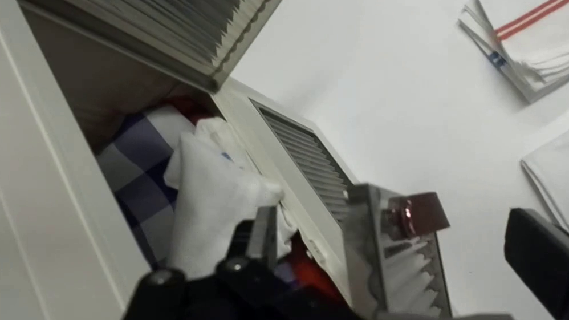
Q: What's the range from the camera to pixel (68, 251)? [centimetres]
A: 15.7 centimetres
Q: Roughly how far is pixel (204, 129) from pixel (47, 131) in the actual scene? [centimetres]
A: 21.2 centimetres
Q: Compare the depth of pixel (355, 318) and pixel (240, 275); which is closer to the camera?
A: pixel (355, 318)
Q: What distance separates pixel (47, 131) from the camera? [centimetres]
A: 18.6 centimetres
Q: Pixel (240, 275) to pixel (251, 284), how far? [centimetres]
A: 0.5 centimetres
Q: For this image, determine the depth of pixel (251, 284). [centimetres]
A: 10.7 centimetres
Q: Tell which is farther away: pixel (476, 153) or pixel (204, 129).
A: pixel (476, 153)
